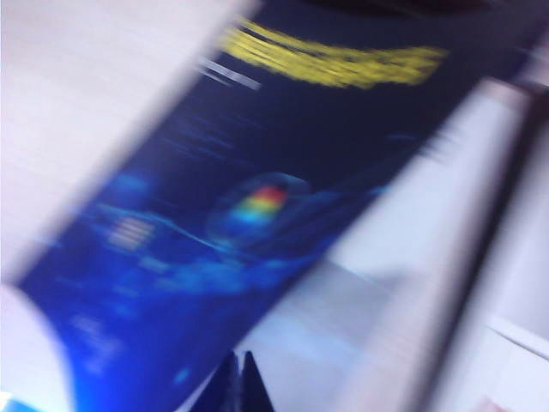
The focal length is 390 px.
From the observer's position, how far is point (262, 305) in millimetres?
232

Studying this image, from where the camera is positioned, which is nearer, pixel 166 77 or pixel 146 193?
pixel 146 193

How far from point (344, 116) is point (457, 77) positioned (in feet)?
0.282

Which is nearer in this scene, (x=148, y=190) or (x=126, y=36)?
(x=148, y=190)

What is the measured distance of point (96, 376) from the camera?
8.73 inches

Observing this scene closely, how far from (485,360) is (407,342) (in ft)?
0.144

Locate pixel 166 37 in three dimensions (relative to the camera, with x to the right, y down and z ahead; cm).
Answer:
(-8.6, -12.8, 29.9)

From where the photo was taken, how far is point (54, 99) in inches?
11.16

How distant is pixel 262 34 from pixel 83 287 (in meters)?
0.207

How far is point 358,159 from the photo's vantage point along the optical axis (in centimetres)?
25.7

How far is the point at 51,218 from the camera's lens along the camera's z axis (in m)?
0.249

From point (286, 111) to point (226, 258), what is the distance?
10.7cm

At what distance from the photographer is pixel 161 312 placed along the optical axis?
8.98 inches

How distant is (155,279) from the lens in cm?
23.2

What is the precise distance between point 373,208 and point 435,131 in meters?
0.070

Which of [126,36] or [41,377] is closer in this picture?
[41,377]

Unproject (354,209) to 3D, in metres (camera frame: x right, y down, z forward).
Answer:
(0.048, 0.003, 0.250)

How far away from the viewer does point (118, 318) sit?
228mm

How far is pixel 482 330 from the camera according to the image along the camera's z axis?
0.753ft

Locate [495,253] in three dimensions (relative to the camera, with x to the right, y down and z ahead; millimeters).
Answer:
(133, 30, 242)

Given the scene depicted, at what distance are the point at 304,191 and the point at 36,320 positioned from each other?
179 millimetres
